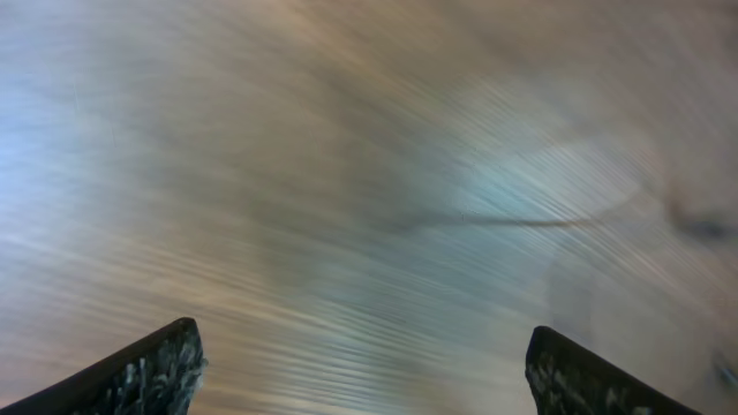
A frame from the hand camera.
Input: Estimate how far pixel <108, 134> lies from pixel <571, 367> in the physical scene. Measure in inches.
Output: 7.2 inches
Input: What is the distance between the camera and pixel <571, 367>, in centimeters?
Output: 7.5 centimeters
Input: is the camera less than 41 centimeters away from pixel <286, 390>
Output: Yes
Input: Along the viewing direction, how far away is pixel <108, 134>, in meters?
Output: 0.158 meters
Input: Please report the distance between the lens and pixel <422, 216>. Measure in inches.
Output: 9.2 inches
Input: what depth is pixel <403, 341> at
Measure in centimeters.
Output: 29.1 centimeters
